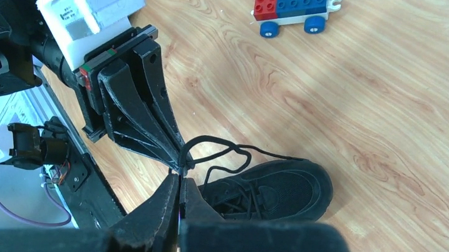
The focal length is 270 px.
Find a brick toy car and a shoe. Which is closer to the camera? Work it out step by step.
Brick toy car: pixel (276, 12), depth: about 37.1 cm
Shoe: pixel (281, 191), depth: about 32.6 cm
Compare the depths: 32.6 < 37.1
Closer to the camera: shoe
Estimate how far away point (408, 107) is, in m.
0.326
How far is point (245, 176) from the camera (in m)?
0.355
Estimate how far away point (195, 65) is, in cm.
48.3
